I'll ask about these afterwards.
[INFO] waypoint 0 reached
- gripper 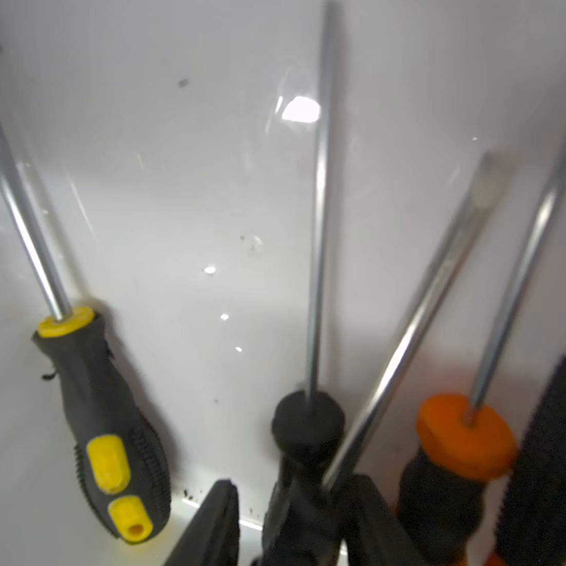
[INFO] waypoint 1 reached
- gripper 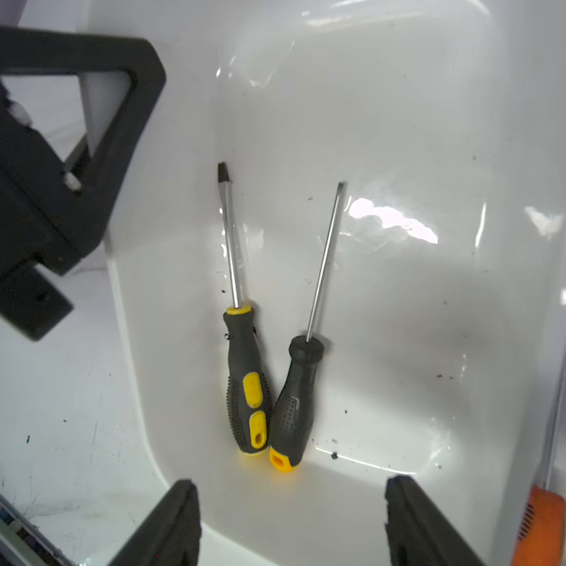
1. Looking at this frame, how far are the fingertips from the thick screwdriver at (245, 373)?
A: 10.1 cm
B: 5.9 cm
A
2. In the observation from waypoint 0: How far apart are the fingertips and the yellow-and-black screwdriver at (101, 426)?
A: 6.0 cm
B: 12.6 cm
A
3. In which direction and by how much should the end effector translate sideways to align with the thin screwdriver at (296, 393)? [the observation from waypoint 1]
right by 0.2 cm
